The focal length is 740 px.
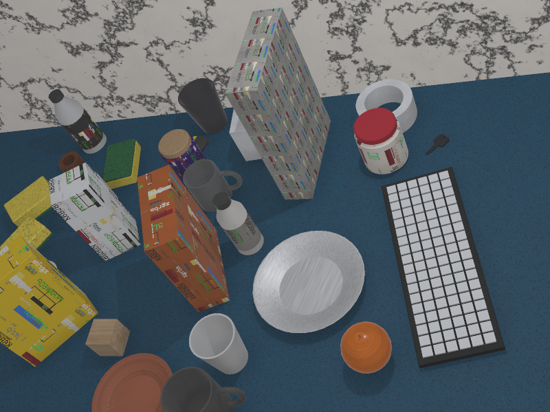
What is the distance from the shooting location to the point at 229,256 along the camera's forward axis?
139.3 centimetres

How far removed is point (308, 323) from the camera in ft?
4.055

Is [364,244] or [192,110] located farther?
[192,110]

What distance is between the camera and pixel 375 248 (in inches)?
50.84

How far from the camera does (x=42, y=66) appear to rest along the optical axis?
1.997 m

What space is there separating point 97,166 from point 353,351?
2.694ft

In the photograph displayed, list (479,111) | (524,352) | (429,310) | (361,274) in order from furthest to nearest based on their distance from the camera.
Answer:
(479,111) > (361,274) > (429,310) > (524,352)

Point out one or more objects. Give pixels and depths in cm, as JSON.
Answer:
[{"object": "box", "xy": [181, 239], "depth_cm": 118.8}, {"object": "cup", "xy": [216, 341], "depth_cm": 125.7}, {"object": "bottle", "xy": [78, 122], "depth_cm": 163.5}]

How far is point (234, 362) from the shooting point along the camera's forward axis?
3.973ft

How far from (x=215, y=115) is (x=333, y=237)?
1.377 ft

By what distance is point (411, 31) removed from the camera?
1.664 m

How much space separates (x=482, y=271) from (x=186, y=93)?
0.737 metres

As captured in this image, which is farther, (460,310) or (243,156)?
(243,156)

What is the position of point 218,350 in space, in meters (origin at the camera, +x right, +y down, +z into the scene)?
(-0.097, 0.247, 1.267)

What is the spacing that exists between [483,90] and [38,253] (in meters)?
0.878

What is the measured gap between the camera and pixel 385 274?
4.116ft

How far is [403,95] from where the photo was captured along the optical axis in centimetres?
141.3

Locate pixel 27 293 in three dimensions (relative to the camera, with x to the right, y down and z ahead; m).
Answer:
(-0.432, 0.153, 1.298)
